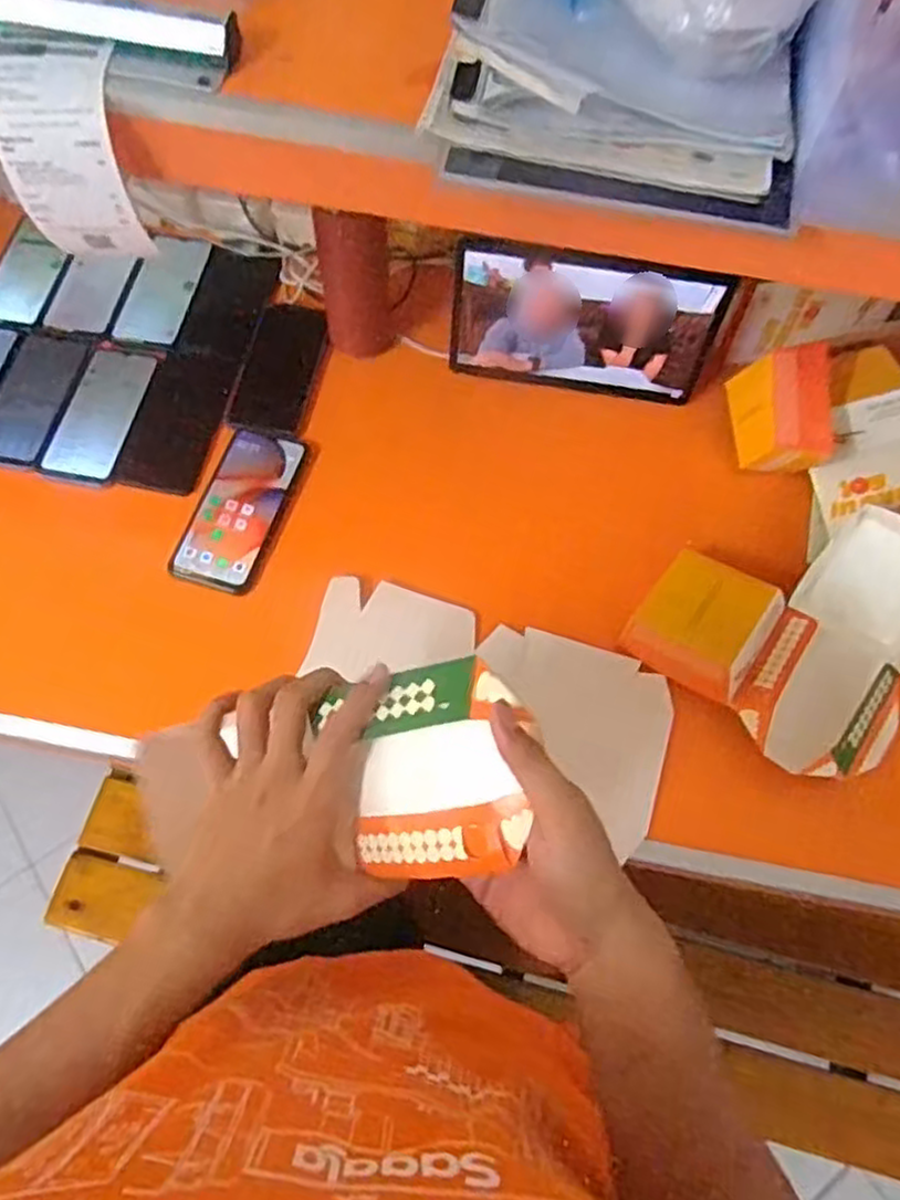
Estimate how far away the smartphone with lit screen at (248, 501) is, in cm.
75.9
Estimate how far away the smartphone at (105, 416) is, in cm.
79.8
